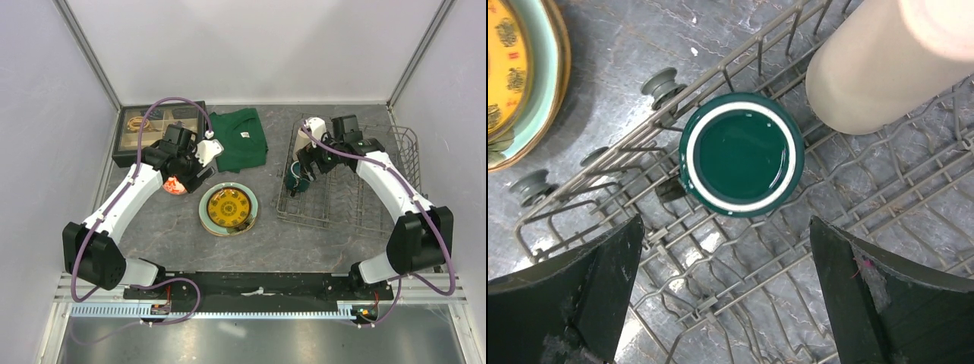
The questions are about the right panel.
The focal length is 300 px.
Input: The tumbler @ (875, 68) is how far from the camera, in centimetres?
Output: 15.7 cm
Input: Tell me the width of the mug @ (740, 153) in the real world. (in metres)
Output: 0.079 m
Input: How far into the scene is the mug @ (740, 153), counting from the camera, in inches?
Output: 7.5 in
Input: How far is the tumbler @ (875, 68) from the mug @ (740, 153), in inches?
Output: 3.5 in
